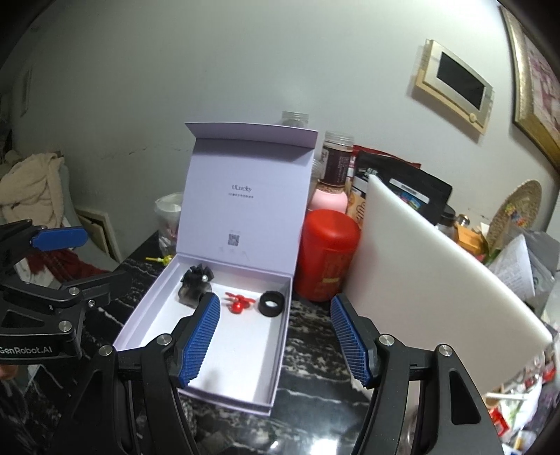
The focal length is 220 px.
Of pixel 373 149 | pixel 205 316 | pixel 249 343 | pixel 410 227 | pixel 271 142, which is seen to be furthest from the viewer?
pixel 373 149

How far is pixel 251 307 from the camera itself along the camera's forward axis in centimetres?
36.6

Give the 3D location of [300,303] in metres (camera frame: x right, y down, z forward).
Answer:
(0.046, 0.122, 0.389)

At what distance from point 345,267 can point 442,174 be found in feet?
1.239

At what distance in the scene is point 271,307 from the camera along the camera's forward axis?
1.123 ft

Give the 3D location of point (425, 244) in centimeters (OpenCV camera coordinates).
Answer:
(14.1, 0.5, 16.8)

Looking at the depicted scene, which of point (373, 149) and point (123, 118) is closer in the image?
point (373, 149)

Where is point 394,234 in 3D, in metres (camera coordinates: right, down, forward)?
(0.133, -0.005, 0.216)

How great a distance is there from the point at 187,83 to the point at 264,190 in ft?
1.320

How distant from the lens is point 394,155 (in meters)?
0.424

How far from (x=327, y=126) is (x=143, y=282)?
52.1 centimetres

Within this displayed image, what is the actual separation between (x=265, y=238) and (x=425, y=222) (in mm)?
250

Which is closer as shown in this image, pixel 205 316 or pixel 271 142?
pixel 205 316

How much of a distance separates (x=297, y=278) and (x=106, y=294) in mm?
330

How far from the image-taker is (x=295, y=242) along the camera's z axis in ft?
1.175

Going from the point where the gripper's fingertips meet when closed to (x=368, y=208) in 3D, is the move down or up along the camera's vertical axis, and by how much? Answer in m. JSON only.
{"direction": "up", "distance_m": 0.082}

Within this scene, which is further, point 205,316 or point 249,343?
point 249,343

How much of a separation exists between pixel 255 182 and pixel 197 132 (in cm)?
14.6

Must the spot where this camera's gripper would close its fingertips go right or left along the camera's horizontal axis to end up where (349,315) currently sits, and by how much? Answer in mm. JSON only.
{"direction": "right", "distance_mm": 32}

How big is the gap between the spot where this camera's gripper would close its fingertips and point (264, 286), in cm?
26.2

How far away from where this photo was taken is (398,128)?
1.285 feet

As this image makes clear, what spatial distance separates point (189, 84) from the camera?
1.404 feet

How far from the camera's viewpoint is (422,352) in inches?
2.38

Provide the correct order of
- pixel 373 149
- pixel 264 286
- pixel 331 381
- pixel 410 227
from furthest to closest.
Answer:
pixel 373 149, pixel 264 286, pixel 331 381, pixel 410 227

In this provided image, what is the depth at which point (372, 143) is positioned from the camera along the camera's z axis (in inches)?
16.74

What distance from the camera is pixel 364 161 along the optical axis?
0.390m

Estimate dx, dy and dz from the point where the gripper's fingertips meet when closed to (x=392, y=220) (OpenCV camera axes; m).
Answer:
(0.131, -0.057, 0.089)
